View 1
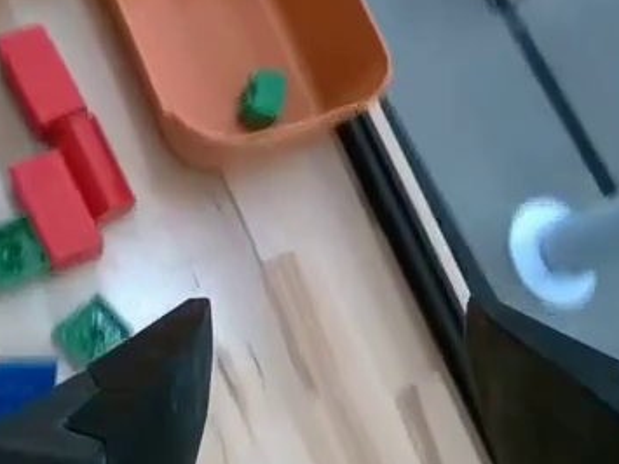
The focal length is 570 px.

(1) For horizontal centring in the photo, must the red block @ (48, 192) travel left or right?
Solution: right
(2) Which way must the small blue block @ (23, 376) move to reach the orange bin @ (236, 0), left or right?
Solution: right
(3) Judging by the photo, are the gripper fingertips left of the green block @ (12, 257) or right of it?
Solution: right
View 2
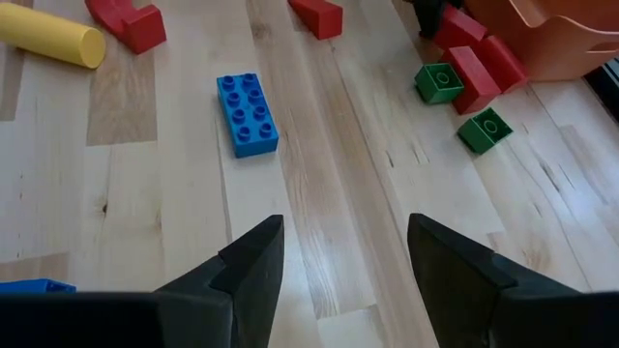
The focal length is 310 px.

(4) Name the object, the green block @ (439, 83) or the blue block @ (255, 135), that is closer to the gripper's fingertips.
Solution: the blue block
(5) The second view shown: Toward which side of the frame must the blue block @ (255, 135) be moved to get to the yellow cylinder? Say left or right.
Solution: left
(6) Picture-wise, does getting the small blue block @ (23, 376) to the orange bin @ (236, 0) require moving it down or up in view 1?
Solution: up
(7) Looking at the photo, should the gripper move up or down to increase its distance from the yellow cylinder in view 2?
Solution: down
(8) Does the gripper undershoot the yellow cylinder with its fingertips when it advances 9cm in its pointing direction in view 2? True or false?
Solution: true
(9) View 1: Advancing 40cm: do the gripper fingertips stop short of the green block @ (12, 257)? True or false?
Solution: false
